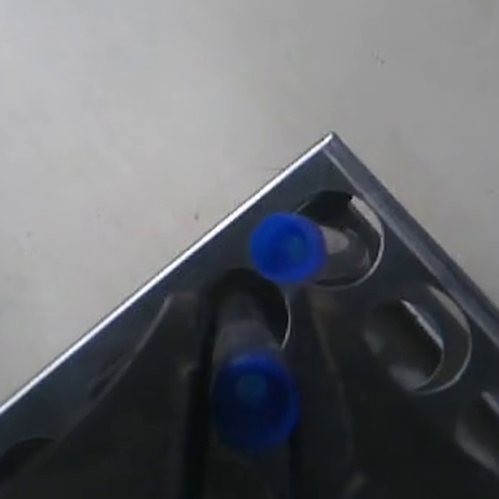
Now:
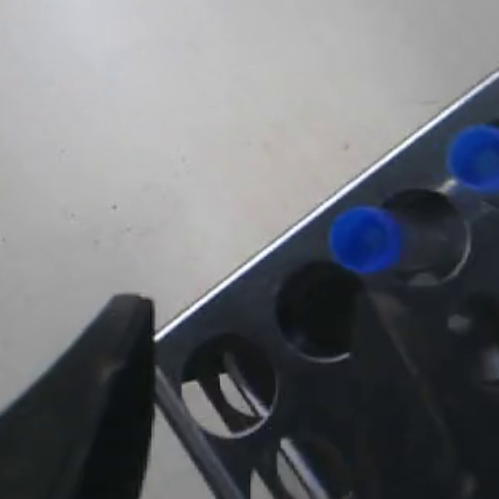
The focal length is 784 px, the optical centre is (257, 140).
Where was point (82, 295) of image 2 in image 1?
out of view
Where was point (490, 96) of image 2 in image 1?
[309, 170]
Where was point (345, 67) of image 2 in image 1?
[195, 135]
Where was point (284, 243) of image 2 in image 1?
[99, 333]
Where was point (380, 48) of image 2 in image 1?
[230, 115]
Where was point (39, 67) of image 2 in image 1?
out of view
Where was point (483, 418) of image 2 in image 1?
on the gripper
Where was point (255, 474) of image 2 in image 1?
out of view
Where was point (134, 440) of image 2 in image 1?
on the gripper
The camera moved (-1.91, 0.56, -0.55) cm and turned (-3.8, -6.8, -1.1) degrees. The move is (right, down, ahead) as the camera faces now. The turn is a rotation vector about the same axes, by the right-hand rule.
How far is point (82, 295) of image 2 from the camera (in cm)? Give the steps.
Same point in image 1: out of view, so can't triangulate
Depth by eye ≈ 26.8 cm
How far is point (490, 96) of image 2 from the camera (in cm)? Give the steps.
Same point in image 1: (309, 170)
Lens distortion: small
Without the rotation = (309, 170) rotated by (3.8, 6.8, 1.1) degrees = (404, 120)
Shift in x = 404 − 490 = -86 px
Pixels from centre = 404 − 257 = 147 px
Depth = (focal length × move right − pixels from centre × move ahead) ÷ shift = (784 × (-1.91) − 147 × (-0.55)) ÷ (-86) = (-1497.44 − (-80.85)) ÷ (-86) = -1416.59 ÷ (-86) = 16.5 cm
